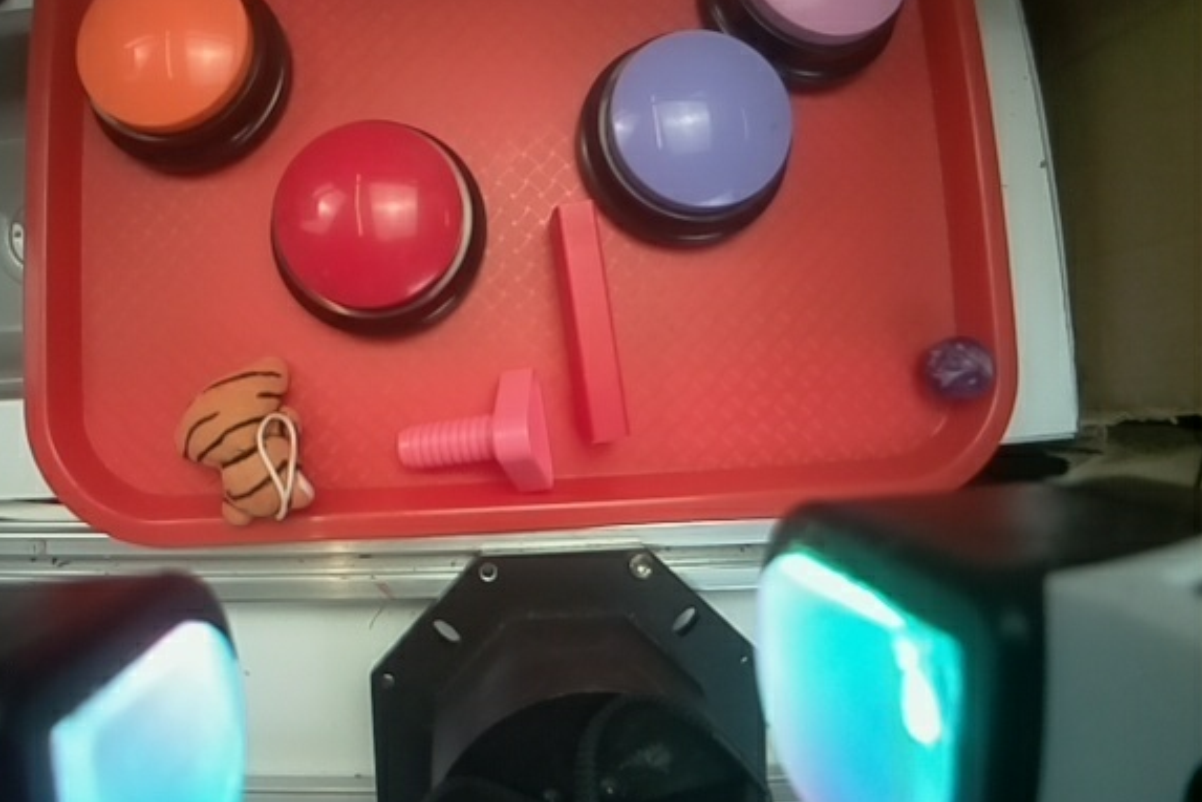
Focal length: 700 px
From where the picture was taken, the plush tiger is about 10.1 inches away.
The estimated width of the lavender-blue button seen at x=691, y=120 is 3.0 inches.
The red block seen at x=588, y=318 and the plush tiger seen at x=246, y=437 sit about 5.4 inches from each other.
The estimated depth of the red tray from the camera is 11.8 inches.
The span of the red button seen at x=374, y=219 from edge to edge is 3.2 inches.
